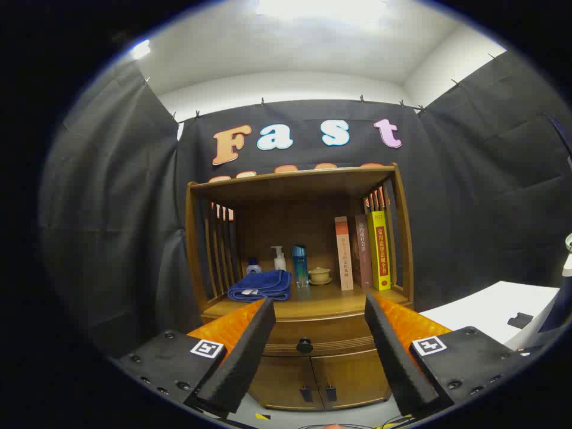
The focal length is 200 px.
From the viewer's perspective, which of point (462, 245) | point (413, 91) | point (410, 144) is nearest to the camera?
point (462, 245)

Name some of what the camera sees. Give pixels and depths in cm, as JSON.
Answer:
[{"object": "drawer", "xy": [312, 341], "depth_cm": 42.6}, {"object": "wooden cabinet", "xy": [300, 286], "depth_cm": 79.8}]

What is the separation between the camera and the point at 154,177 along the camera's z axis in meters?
1.203

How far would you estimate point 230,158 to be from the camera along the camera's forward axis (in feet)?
4.865

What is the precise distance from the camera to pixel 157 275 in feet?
3.340

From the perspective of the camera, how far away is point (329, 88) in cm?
172.0

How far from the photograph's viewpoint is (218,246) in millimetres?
740

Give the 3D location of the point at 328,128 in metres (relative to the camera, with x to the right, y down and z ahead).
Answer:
(0.327, -0.845, 1.485)

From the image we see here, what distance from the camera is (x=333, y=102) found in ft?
5.271

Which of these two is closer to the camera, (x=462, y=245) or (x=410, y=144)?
(x=462, y=245)

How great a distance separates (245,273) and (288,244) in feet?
0.876

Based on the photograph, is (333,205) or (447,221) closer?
(333,205)

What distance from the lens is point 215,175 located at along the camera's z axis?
4.764ft

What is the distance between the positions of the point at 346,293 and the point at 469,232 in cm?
124.7

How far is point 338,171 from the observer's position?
54.2cm

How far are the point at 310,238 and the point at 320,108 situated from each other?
1.470 m

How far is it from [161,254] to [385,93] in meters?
2.839

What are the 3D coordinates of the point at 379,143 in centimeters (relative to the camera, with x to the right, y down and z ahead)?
(75.4, -69.2, 139.4)
